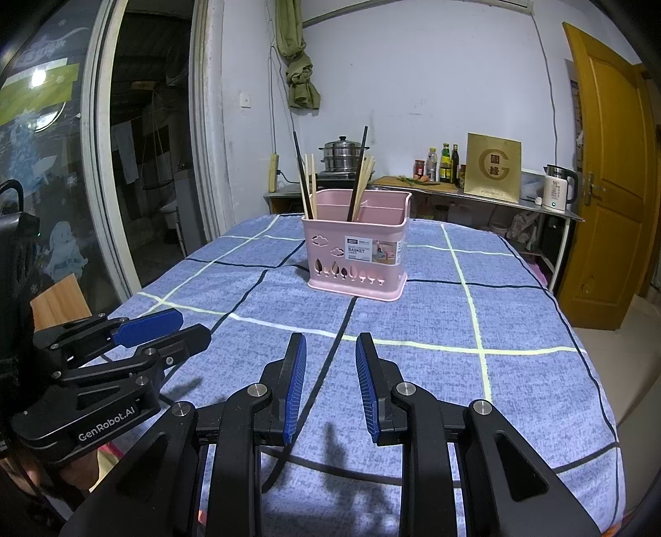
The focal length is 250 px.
Measured from the camera, point (357, 112) is 57.9 inches away.
Relative to the camera, point (138, 390) sits at a depth of 3.0 inches.
Of point (229, 268) and point (468, 195), nearest the camera position is point (229, 268).
The segment joining point (229, 268) and point (441, 80) has a length of 66.3 inches.
From the lens, point (492, 355) is about 9.2 inches away.
